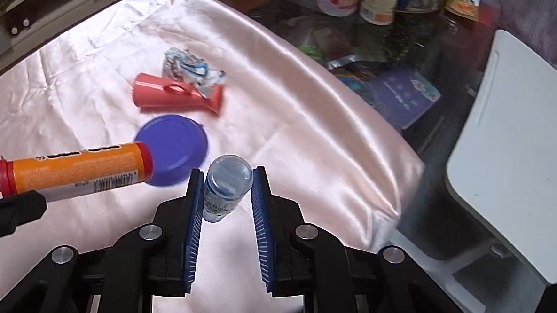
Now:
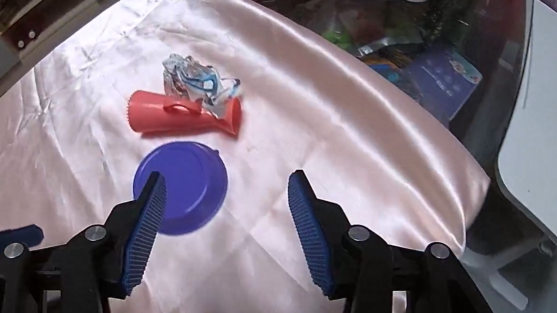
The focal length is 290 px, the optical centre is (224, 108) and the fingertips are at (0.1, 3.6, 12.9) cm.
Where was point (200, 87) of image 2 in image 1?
[194, 72]
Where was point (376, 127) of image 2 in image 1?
[330, 117]
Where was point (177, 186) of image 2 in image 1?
[167, 148]
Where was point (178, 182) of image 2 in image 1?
[168, 145]
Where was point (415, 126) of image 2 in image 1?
[363, 120]
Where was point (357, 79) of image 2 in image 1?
[317, 79]
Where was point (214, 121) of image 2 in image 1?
[201, 101]
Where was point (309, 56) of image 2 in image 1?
[281, 60]
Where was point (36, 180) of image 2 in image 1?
[40, 143]
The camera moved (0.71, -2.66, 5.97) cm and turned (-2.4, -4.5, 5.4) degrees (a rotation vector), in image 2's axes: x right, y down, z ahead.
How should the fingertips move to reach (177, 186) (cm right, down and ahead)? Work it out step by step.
Match in image 1: (167, 148)
Lens distortion: small
With the camera's turn undone = (167, 148) rotated by (2.4, 4.5, -5.4) degrees = (194, 139)
Shift in y = 139 - 186 = -47 px
Pixels from centre = 139 - 108 = 31 px
Depth = (focal length * move down - pixels from centre * move ahead) / shift = (290 * (-2.66) - 31 * 5.97) / (-47) = (-771.4 - 185.07) / (-47) = -956.47 / (-47) = 20.4 cm
Right of the camera ~ -3.4 cm
Down from the camera ~ 5.7 cm
From the fingertips = (right, down, depth) - fingertips = (-3.4, 5.7, 20.4) - (0.1, 3.6, 12.9) = (-3.5, 2.1, 7.5) cm
If I closed now, would that point be between the fingertips? no
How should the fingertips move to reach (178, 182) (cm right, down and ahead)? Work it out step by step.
Match in image 1: (168, 145)
Lens distortion: small
With the camera's turn undone = (168, 145) rotated by (2.4, 4.5, -5.4) degrees = (195, 136)
Shift in y = 136 - 182 = -46 px
Pixels from centre = 136 - 108 = 28 px
Depth = (focal length * move down - pixels from centre * move ahead) / shift = (290 * (-2.66) - 28 * 5.97) / (-46) = (-771.4 - 167.16) / (-46) = -938.56 / (-46) = 20.4 cm
Right of the camera ~ -3.3 cm
Down from the camera ~ 5.4 cm
From the fingertips = (right, down, depth) - fingertips = (-3.3, 5.4, 20.4) - (0.1, 3.6, 12.9) = (-3.4, 1.8, 7.5) cm
If I closed now, would that point be between the fingertips? no
